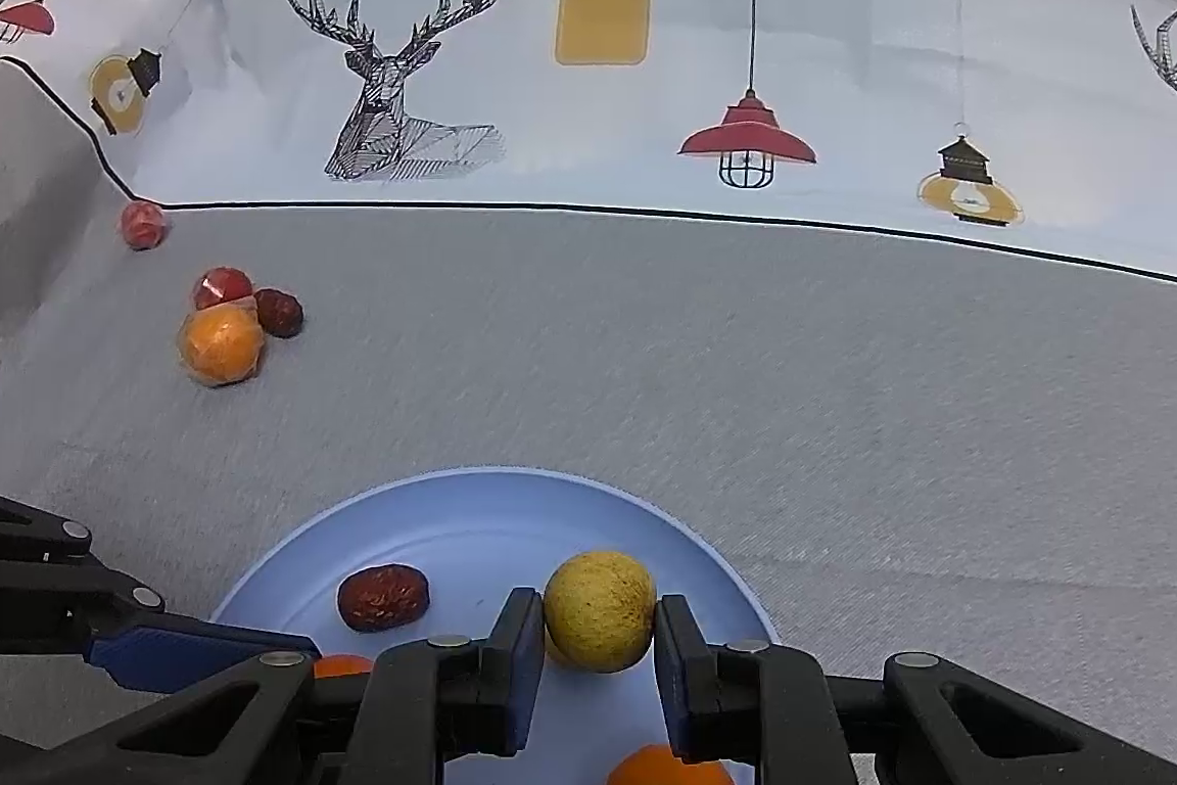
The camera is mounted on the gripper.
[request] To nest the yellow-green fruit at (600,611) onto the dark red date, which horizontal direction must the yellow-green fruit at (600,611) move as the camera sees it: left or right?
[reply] left
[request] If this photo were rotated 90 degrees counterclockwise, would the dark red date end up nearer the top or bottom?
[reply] bottom
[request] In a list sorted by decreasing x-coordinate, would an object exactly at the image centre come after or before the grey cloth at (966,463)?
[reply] after
